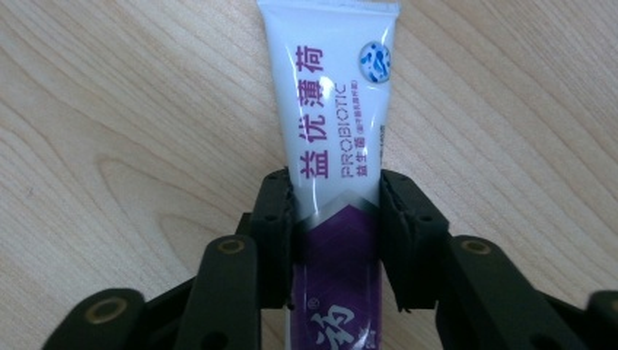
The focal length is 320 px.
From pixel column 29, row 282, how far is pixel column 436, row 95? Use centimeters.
16.0 centimeters
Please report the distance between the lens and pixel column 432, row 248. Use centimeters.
7.0 centimeters
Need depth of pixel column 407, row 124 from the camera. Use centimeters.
11.4 centimeters
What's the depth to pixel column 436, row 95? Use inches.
4.5 inches
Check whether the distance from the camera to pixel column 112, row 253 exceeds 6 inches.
Nope
